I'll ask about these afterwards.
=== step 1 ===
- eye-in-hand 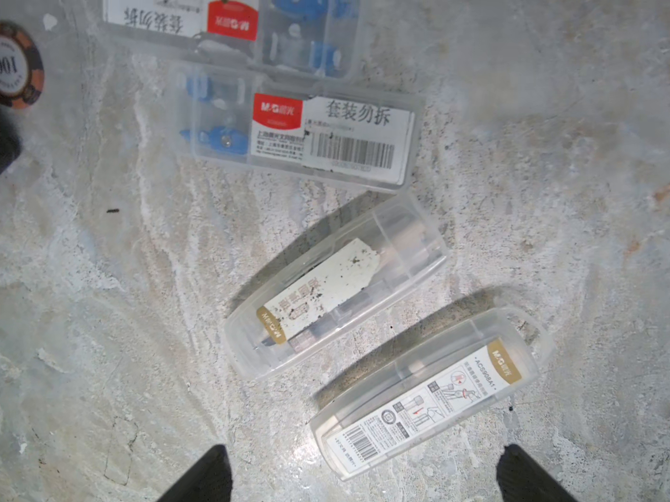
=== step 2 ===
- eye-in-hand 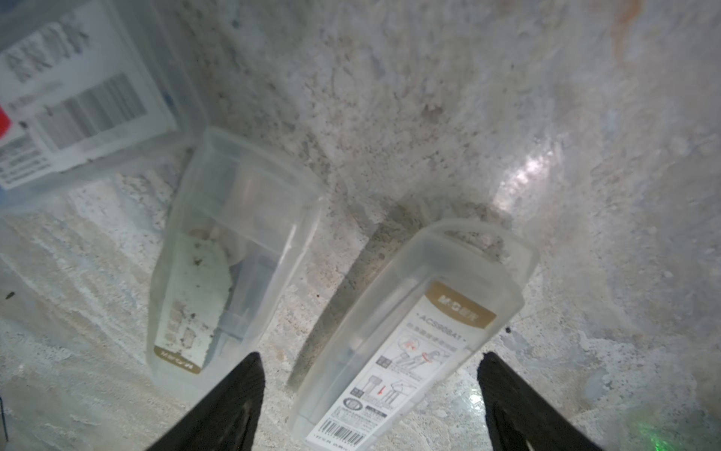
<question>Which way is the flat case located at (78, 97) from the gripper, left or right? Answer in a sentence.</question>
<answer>Compared with the jaws, the flat case located at (78, 97) is off to the left.</answer>
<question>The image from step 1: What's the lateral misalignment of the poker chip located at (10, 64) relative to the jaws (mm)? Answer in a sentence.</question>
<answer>In the left-right direction, the poker chip located at (10, 64) is displaced from the claw by 195 mm left.</answer>
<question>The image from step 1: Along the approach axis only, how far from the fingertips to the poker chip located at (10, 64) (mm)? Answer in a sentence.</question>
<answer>Along the tool axis, the poker chip located at (10, 64) sits beyond the tool tip by 145 mm.</answer>
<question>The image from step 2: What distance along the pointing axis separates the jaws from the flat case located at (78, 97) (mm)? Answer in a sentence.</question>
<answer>The forward distance from the fingertips along the approach axis to the flat case located at (78, 97) is 14 mm.</answer>
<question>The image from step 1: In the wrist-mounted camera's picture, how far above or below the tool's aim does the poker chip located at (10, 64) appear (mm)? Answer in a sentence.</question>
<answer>For the arm to point straight at the poker chip located at (10, 64), its up/down shift in the gripper's own frame is 109 mm up.</answer>
